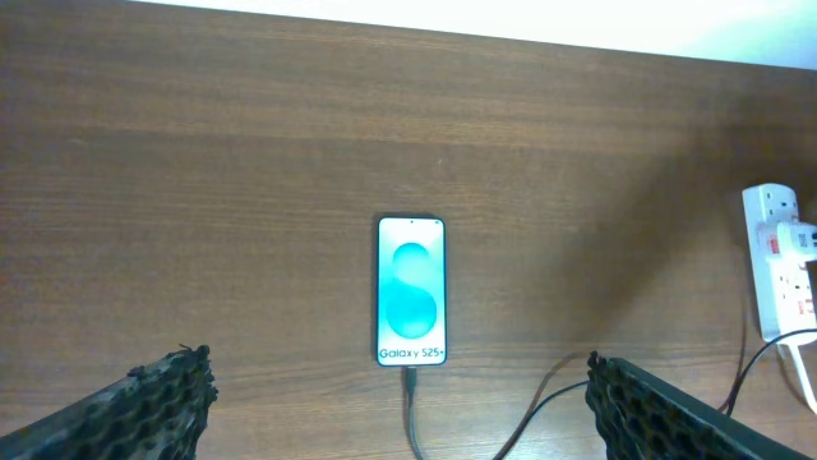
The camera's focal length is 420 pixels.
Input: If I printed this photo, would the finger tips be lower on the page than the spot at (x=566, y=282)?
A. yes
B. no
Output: A. yes
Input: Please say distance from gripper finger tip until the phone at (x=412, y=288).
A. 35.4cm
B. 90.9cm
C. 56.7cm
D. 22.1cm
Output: A. 35.4cm
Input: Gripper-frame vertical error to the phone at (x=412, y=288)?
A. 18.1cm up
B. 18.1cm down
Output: B. 18.1cm down
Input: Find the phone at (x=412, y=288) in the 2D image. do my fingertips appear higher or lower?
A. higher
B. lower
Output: B. lower
